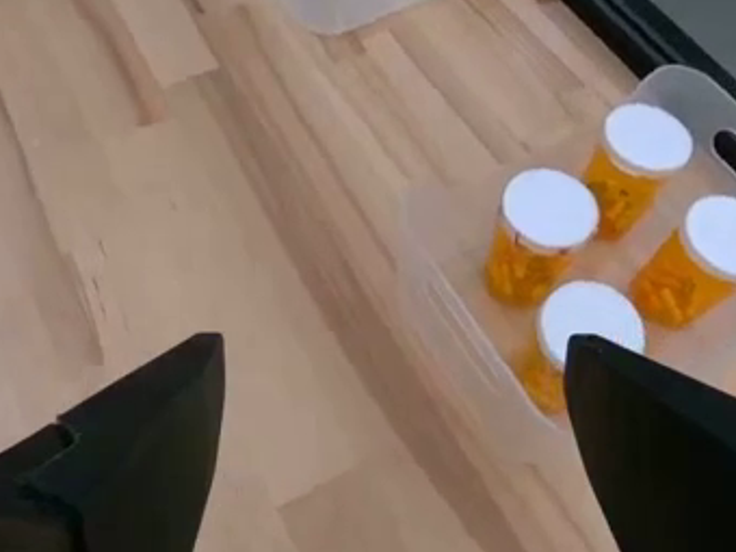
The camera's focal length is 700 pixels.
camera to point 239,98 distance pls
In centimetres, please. Roughly 44.7 centimetres.
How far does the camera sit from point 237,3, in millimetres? 490 millimetres.
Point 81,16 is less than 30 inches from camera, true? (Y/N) Y
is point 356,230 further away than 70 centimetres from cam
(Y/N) N
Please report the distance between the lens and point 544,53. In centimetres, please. I'd estimate 48.9 centimetres.
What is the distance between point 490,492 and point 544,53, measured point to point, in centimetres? I'd say 30.4 centimetres.
